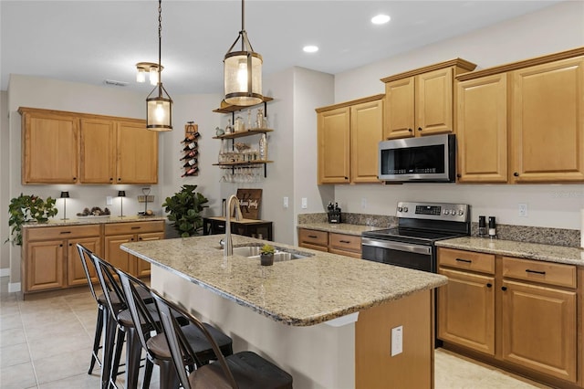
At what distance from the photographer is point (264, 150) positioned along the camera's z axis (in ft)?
16.2

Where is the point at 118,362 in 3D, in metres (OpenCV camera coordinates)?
(-1.08, 1.04, 2.46)

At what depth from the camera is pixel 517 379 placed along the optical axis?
2.82 meters

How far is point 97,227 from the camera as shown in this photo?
16.8ft

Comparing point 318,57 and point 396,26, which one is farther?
point 318,57

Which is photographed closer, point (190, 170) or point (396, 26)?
point (396, 26)

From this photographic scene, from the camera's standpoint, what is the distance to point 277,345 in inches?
72.7

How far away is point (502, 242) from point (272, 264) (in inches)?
81.8

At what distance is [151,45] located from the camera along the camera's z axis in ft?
13.2

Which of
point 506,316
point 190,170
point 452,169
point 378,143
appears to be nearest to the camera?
point 506,316

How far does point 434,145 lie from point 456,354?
1773mm

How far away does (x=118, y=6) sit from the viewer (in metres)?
3.18

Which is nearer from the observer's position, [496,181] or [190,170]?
[496,181]

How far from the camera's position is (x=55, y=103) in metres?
5.27

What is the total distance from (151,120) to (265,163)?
2396 millimetres

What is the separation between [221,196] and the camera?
6246 mm

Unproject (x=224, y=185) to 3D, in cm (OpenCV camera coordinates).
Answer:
(-106, -14, 618)

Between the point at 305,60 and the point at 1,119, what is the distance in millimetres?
4649

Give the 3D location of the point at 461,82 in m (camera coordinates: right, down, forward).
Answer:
(1.45, -0.96, 3.39)

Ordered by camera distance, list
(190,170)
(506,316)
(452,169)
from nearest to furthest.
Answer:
1. (506,316)
2. (452,169)
3. (190,170)

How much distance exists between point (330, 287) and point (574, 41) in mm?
2835

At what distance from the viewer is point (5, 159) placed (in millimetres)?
5840

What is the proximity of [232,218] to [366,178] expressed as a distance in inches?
70.1
